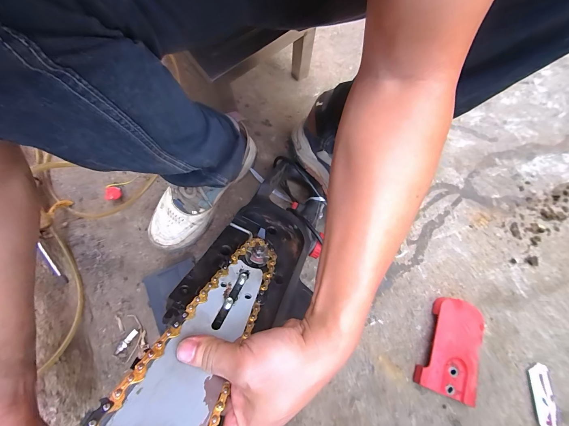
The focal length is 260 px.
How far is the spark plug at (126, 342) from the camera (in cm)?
48.3
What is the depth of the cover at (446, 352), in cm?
48.0
